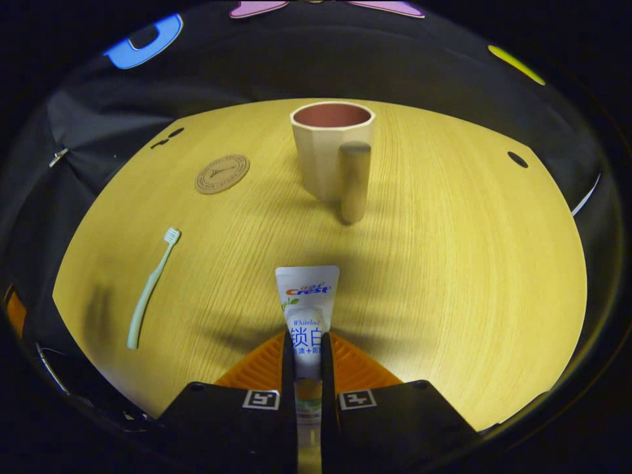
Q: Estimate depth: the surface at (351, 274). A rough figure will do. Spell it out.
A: Eighteen centimetres
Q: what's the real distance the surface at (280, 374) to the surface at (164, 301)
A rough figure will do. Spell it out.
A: Nineteen centimetres
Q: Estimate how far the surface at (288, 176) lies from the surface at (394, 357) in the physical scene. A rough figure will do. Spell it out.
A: Twenty-six centimetres
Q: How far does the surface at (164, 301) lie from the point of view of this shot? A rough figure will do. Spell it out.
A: Eighteen centimetres
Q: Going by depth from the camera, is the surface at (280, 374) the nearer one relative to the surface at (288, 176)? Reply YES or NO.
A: YES
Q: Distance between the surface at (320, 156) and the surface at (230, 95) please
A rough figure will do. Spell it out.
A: Forty-eight centimetres
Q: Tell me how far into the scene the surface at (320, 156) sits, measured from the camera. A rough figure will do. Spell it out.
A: Eighteen centimetres
